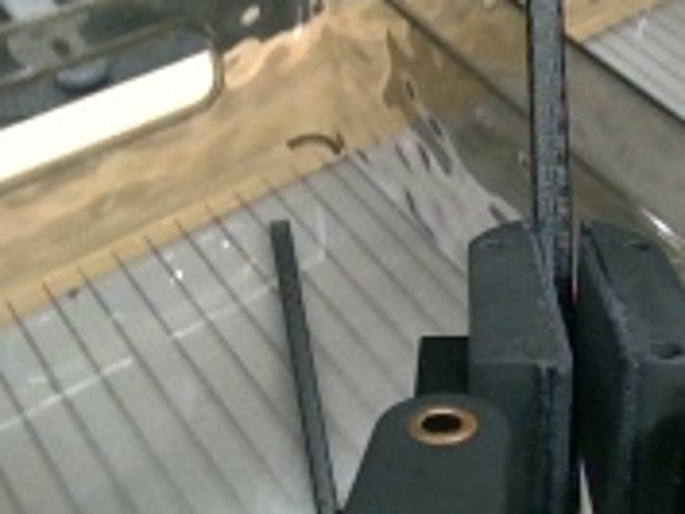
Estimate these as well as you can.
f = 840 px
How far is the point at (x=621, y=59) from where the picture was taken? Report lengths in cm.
31.7
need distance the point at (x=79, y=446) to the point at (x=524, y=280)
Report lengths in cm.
16.3
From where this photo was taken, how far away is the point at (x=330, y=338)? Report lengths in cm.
24.1
